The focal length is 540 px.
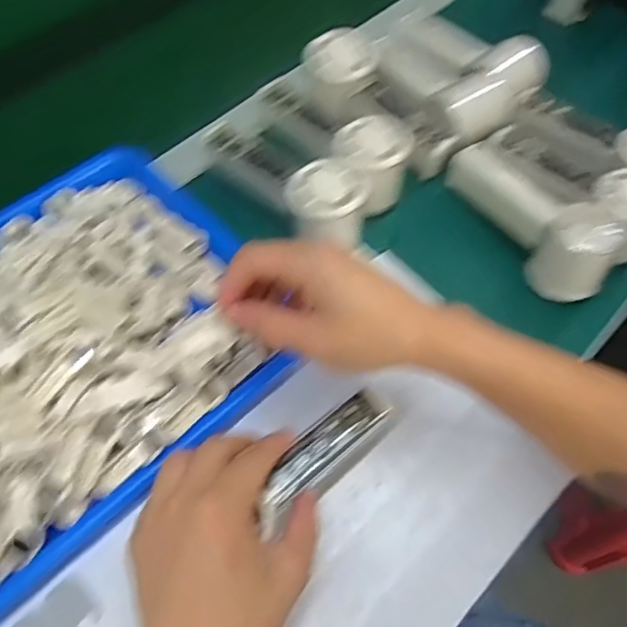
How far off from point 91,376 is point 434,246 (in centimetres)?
31.2

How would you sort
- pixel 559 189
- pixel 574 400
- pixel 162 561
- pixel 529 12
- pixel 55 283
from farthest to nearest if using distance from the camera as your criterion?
pixel 529 12
pixel 559 189
pixel 55 283
pixel 574 400
pixel 162 561

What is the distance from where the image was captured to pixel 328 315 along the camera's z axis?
0.294m

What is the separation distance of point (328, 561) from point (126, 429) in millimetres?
157

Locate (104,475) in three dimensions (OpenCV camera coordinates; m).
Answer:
(-0.132, 0.103, 0.338)

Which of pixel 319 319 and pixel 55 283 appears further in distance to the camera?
pixel 55 283

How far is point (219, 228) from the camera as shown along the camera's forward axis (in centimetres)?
44.6

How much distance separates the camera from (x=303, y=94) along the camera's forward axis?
493 millimetres

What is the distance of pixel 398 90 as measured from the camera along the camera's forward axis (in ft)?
1.674

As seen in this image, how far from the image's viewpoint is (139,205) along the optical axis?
46.3 centimetres

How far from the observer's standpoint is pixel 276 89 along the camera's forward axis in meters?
0.492

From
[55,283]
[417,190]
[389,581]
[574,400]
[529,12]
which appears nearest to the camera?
[574,400]

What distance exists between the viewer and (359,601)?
1.061 ft

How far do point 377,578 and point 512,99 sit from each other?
41.4 cm

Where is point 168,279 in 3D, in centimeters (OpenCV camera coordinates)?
(-11.0, -2.6, 41.7)

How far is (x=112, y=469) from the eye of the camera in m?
0.341

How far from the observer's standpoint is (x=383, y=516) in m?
0.349

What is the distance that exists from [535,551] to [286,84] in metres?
0.900

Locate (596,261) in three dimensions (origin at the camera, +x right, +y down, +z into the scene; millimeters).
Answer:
(210, -38, 404)

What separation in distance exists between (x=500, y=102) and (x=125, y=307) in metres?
0.363

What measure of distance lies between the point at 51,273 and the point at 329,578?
29.2cm

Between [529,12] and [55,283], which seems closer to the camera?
[55,283]

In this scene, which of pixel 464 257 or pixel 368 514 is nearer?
pixel 368 514
